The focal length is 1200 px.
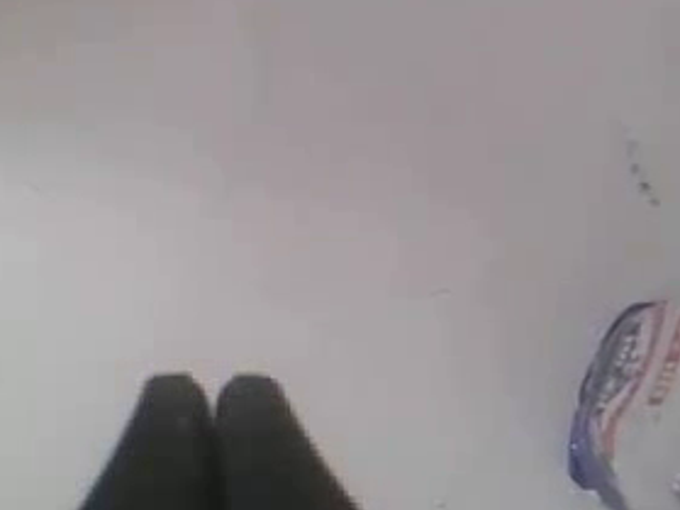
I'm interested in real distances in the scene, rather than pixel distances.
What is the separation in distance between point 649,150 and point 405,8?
0.07m

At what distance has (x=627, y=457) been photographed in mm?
222

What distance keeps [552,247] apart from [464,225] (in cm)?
2.1

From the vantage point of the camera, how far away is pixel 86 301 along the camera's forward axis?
302 mm

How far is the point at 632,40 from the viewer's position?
30.8 cm

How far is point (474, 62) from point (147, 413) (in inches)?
8.51

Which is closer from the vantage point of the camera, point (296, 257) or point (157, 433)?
point (157, 433)

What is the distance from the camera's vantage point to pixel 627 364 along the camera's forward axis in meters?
0.25

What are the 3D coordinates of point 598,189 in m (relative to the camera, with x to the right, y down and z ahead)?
(0.062, -0.016, 0.302)

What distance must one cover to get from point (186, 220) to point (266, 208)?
0.02 meters

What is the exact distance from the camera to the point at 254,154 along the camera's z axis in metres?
0.31

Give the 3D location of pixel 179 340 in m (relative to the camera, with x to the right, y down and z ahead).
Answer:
(-0.040, 0.021, 0.299)

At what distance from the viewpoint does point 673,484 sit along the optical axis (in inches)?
7.64

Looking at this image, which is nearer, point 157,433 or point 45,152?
point 157,433

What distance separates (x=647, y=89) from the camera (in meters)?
0.31

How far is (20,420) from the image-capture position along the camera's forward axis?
29.7 cm

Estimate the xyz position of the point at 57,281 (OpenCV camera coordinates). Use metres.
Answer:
(-0.072, 0.007, 0.303)

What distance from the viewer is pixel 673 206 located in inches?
11.83

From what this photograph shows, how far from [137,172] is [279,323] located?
0.05 meters

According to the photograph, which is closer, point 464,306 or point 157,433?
point 157,433

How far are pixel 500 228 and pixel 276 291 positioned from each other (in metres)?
0.06
